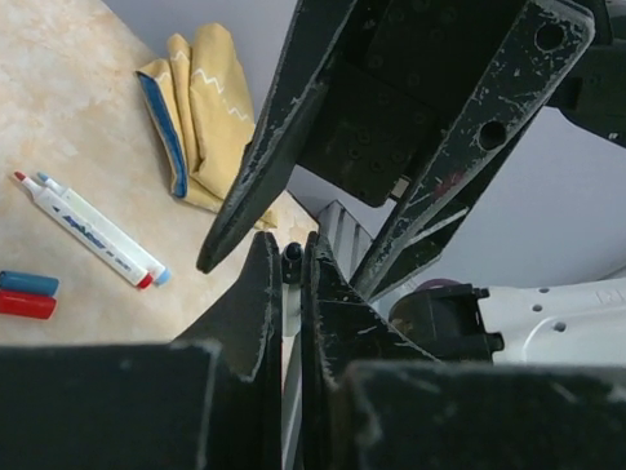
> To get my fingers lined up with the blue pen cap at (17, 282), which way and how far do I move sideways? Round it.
Left: 15 cm.
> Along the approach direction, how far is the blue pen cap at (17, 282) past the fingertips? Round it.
Approx. 7 cm.
